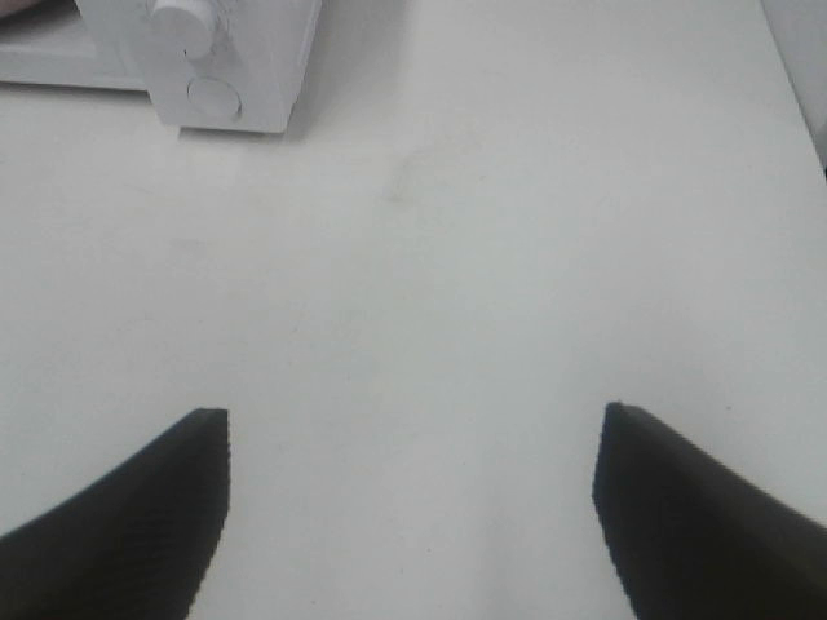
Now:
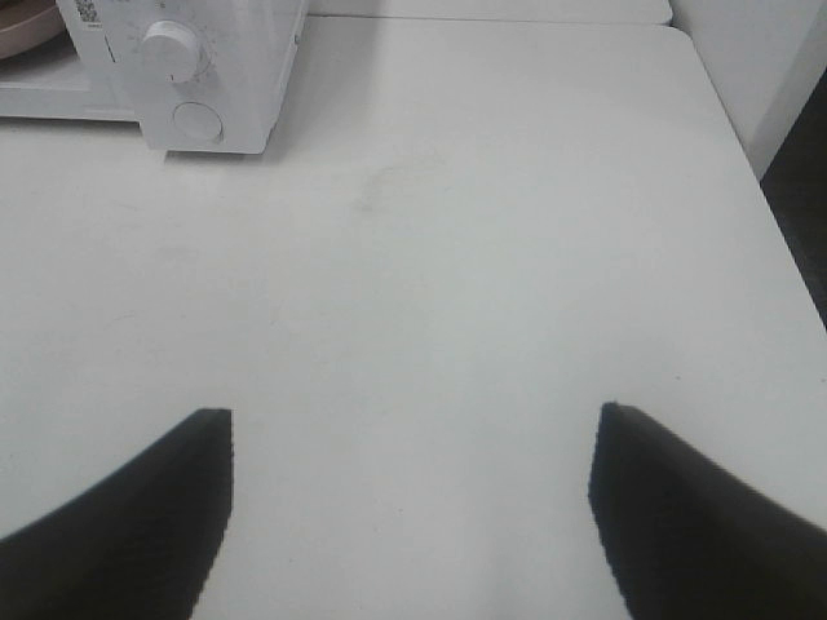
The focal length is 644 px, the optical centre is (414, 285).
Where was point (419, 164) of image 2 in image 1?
[454, 146]
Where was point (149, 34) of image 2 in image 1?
[159, 3]
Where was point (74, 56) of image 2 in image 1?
[76, 15]
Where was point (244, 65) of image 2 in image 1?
[266, 39]
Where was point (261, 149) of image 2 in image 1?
[283, 128]
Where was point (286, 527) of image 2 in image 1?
[309, 565]
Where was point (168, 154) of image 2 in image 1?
[182, 130]
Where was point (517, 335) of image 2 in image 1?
[559, 351]
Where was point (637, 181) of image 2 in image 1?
[694, 172]
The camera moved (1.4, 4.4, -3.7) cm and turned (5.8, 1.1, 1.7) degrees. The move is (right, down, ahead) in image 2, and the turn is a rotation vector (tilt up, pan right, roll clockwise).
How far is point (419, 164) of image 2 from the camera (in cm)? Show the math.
Match in image 1: (454, 146)
Lens distortion: small
With the camera's turn undone = (454, 146) rotated by (-5.8, -1.1, -1.7) degrees = (438, 212)
Shift in y = 212 - 164 = 48 px
Pixels from centre = 212 - 285 = -73 px
Depth = (focal length * move down - pixels from centre * move ahead) / shift = (644 * 4.4 - (-73) * (-3.7)) / 48 = (2833.6 - 270.1) / 48 = 2563.5 / 48 = 53.4 cm
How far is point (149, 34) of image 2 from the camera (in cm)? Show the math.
Match in image 1: (159, 3)
Lens distortion: small
With the camera's turn undone = (159, 3) rotated by (-5.8, -1.1, -1.7) degrees = (147, 83)
Shift in y = 83 - 34 = 49 px
Pixels from centre = 83 - 285 = -202 px
Depth = (focal length * move down - pixels from centre * move ahead) / shift = (644 * 4.4 - (-202) * (-3.7)) / 49 = (2833.6 - 747.4) / 49 = 2086.2 / 49 = 42.6 cm
